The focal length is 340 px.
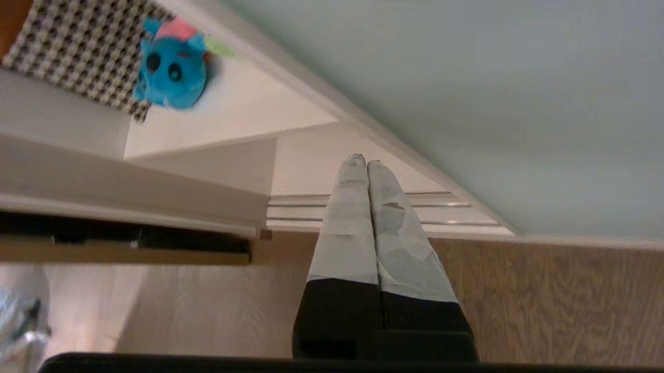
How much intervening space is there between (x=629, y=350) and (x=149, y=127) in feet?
3.300

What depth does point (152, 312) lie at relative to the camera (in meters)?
1.452

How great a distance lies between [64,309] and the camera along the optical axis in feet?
6.617

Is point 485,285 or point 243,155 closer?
point 485,285

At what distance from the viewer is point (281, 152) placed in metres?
1.085

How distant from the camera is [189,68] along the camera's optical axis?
52.8 centimetres

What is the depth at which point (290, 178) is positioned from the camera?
3.432 ft

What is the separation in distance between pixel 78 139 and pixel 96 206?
0.138 metres

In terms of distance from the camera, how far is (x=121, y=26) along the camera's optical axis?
59.3cm

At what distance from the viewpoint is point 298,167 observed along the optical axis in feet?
3.398

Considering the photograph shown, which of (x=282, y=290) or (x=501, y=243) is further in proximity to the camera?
(x=282, y=290)

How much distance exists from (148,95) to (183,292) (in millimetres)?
1038

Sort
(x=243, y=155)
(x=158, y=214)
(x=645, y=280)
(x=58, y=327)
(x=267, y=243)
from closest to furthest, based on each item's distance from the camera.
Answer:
(x=645, y=280) → (x=158, y=214) → (x=243, y=155) → (x=267, y=243) → (x=58, y=327)

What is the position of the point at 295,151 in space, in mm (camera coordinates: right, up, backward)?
(-125, 115, -1054)

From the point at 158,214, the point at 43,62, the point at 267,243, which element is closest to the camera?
the point at 43,62

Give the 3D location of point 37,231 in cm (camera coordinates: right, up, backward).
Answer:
(-65.7, -9.7, -72.8)

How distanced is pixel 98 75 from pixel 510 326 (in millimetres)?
961

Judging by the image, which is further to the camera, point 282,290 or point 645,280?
point 282,290

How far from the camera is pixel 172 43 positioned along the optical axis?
20.79 inches

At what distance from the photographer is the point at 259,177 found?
1.040 m

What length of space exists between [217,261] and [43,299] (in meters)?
2.038

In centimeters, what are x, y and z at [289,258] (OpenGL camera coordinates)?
(-15.1, -22.9, -108.7)

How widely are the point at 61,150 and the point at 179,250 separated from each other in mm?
413
